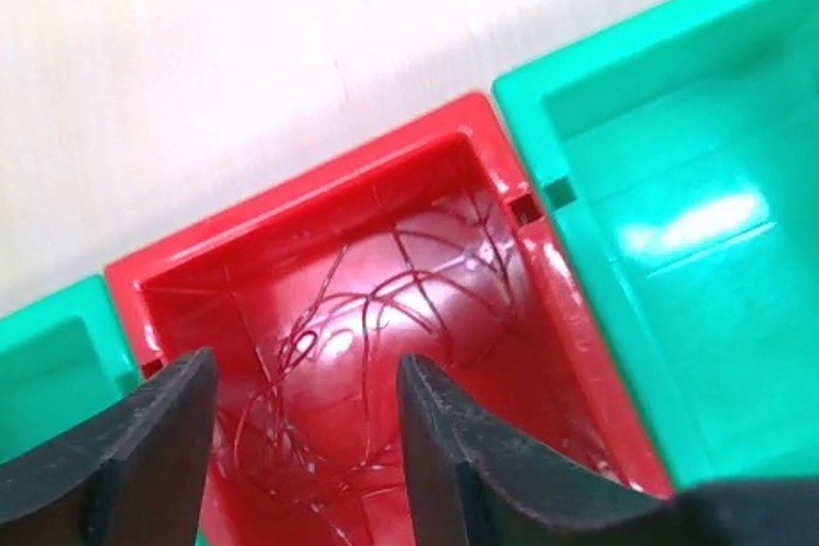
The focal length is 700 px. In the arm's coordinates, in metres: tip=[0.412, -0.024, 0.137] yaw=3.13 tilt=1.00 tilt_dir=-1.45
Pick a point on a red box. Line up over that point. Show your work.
Red box: at (416, 244)
Going straight down, the gripper lands at: (379, 360)
Gap right in the image ~ 0.015 m
Gap up in the image ~ 0.043 m
Image right, in the arm's axes = (cos(yaw), sin(yaw)) = (cos(3.13), sin(3.13)) = (-1.000, 0.012)
Image up, in the arm's axes = (-sin(yaw), cos(yaw)) = (-0.012, -1.000)
Move = gap right * image right + gap up * image up = 0.015 * (-1.000, 0.012) + 0.043 * (-0.012, -1.000) = (-0.016, -0.043) m
Target = tip + move = (0.412, -0.024) + (-0.016, -0.043) = (0.396, -0.067) m
Distance to move = sqrt((-0.016)**2 + (-0.043)**2) = 0.046 m
Lined up already (within 0.02 m)? 0.046 >= 0.02, so no
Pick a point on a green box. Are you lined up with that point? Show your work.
Green box: at (707, 144)
Going straight down, the gripper lands at: (379, 360)
Gap right in the image ~ 0.117 m
Gap up in the image ~ 0.074 m
Image right, in the arm's axes = (cos(yaw), sin(yaw)) = (cos(3.13), sin(3.13)) = (-1.000, 0.012)
Image up, in the arm's axes = (-sin(yaw), cos(yaw)) = (-0.012, -1.000)
Move = gap right * image right + gap up * image up = 0.117 * (-1.000, 0.012) + 0.074 * (-0.012, -1.000) = (-0.118, -0.073) m
Target = tip + move = (0.412, -0.024) + (-0.118, -0.073) = (0.294, -0.097) m
Distance to move = sqrt((-0.118)**2 + (-0.073)**2) = 0.139 m
Lined up (within 0.02 m)? 0.139 >= 0.02, so no
